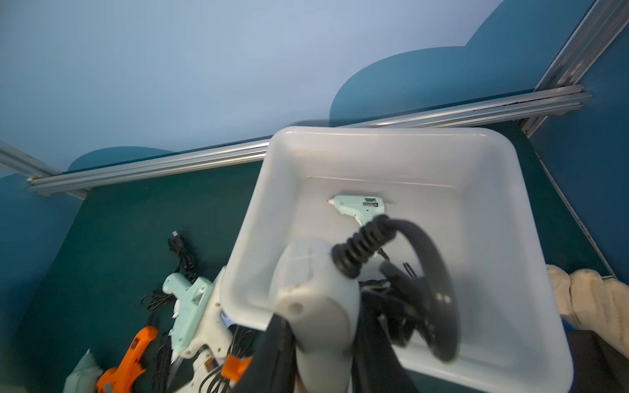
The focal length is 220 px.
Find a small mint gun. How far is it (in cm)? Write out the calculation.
Position in the image: (357, 205)
Edges: (336, 209), (384, 211)
Size in pixels = √((384 − 336)² + (211 − 209)²) = 48 px
Physical size ≈ 9.1 cm
Distance from the camera = focal length × physical size ÷ size in pixels = 220 × 9.1 ÷ 48 = 41.7 cm
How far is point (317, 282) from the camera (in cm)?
6.7
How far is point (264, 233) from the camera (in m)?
0.39
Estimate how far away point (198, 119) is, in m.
0.46
